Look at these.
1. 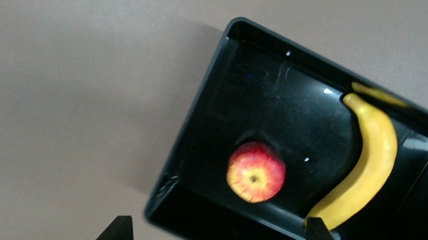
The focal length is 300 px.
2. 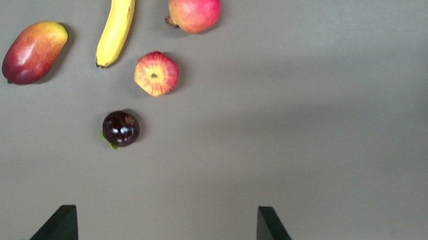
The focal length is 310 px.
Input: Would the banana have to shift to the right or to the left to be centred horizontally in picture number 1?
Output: left
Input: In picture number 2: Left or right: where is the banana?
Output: left
